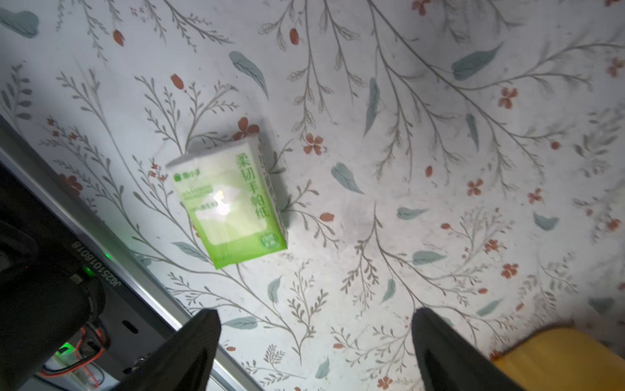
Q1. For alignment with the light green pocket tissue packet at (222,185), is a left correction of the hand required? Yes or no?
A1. Yes

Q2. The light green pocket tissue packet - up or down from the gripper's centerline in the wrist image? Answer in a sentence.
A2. To line up on the light green pocket tissue packet, the camera view shows the gripper should go up.

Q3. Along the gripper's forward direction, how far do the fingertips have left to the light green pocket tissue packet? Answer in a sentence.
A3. The gripper's remaining advance to be level with the light green pocket tissue packet is 2.2 inches.

